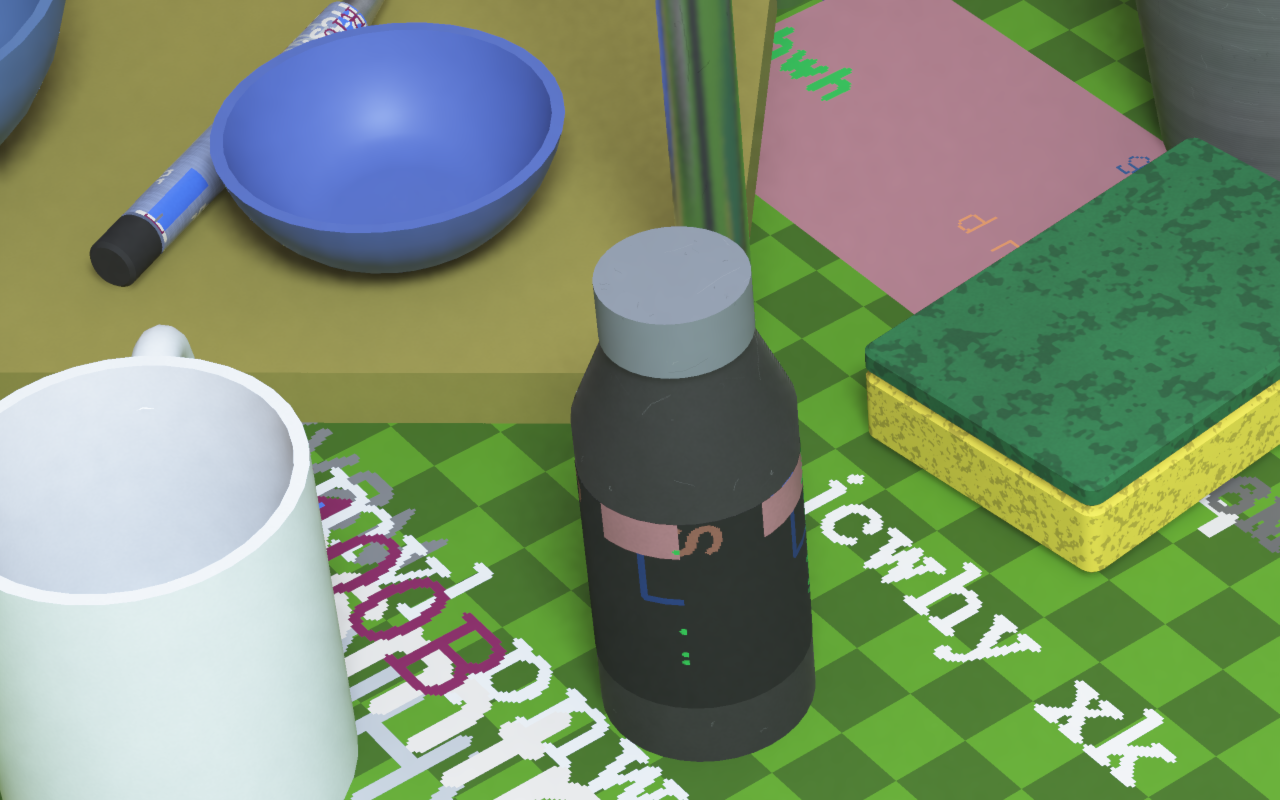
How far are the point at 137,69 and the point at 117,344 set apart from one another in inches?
4.25

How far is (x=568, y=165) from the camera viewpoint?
94.7 cm

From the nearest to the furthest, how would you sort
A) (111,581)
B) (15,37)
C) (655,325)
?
(655,325)
(111,581)
(15,37)

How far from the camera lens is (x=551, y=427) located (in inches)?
35.31

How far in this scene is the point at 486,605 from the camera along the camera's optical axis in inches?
33.61

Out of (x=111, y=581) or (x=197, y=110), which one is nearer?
(x=111, y=581)

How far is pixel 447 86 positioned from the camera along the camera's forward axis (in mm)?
948

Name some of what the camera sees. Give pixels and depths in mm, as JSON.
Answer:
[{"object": "bowl", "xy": [389, 143], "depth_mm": 950}, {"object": "mug", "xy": [185, 649], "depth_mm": 757}]

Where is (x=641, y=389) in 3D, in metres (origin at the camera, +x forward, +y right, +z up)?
(0.762, 0.000, 0.002)

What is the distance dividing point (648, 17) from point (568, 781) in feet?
0.816

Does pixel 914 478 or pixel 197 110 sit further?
pixel 197 110

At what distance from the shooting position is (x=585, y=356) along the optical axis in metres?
0.892

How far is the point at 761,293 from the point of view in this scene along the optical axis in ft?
3.045

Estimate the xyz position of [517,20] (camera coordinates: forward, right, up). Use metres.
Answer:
(0.995, -0.030, 0.093)

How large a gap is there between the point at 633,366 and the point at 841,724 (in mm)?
102

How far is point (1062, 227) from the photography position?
2.943 feet

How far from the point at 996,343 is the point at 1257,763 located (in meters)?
0.117

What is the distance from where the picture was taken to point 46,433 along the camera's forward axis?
80.3 centimetres
